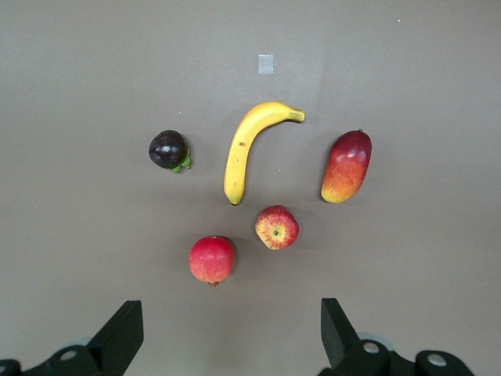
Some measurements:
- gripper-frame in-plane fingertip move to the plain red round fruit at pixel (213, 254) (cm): left by 5.5, down by 6.9
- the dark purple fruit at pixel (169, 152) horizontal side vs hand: left
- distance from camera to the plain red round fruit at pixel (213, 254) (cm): 49.5
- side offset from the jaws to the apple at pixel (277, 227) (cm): right by 4.9
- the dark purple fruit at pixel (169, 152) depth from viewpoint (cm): 47.5
